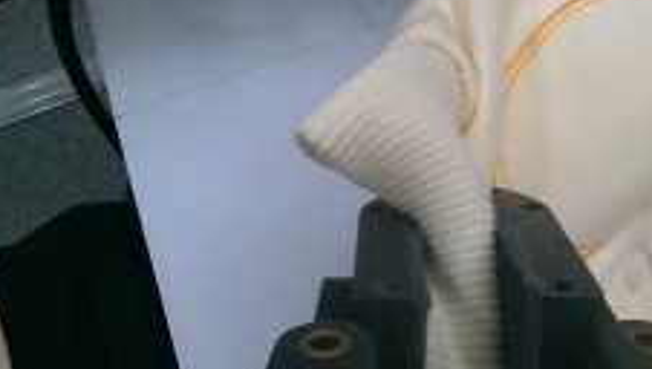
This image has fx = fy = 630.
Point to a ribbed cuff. (460, 281)
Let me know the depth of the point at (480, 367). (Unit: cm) It's roughly 8.7cm from the lens.
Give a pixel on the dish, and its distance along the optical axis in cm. I can't find the dish in this picture.
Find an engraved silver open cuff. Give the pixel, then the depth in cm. I can't spot any engraved silver open cuff.
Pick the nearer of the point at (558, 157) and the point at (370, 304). Pretty sure it's the point at (370, 304).
